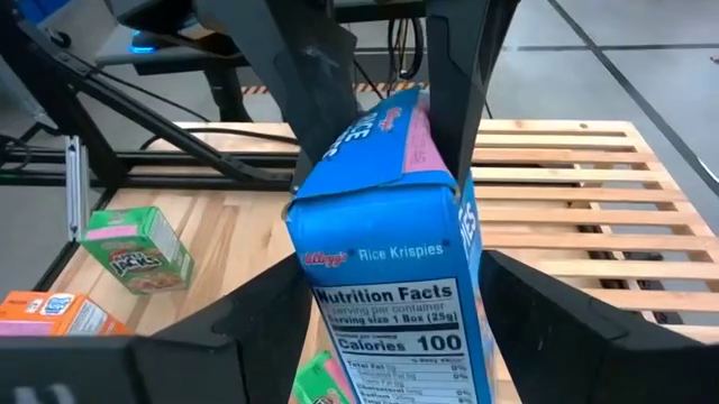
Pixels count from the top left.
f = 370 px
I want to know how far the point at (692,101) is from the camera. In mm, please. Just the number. 2319
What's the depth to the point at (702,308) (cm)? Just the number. 26.4
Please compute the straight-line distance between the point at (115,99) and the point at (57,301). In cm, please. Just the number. 27.4
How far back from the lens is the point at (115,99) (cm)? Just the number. 47.4
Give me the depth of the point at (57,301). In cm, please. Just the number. 33.0
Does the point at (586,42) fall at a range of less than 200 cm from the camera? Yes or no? no
